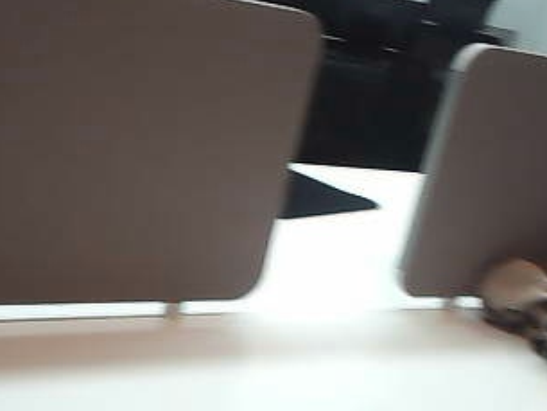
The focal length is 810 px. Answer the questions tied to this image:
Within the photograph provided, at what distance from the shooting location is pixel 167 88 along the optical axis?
0.767 meters

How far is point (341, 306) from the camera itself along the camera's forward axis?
1.031 meters

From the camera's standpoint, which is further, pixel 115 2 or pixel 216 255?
pixel 216 255

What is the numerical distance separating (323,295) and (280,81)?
1.107 feet

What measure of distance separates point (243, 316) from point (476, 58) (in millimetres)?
394

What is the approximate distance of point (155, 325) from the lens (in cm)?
85.7

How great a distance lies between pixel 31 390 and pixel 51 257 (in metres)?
0.139

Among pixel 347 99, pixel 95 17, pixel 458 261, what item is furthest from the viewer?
pixel 347 99

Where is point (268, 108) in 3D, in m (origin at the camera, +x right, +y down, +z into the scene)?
(-0.006, -0.099, 0.831)

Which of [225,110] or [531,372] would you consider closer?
[225,110]

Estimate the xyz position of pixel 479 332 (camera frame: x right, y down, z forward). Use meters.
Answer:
(0.260, 0.161, 1.040)

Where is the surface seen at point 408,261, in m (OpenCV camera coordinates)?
(0.168, 0.070, 1.029)

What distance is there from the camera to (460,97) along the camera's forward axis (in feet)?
3.117

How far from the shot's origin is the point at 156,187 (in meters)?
0.802

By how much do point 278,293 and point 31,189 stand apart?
0.390 metres

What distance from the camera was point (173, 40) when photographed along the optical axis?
750 mm

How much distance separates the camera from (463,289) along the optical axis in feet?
3.552

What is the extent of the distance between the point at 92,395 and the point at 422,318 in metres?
0.493

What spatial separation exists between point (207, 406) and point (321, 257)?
0.506 metres

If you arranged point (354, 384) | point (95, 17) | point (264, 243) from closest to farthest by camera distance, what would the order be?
point (95, 17)
point (354, 384)
point (264, 243)

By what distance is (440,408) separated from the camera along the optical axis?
817mm

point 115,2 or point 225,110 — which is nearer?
point 115,2

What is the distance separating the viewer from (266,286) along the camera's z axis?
3.406 feet
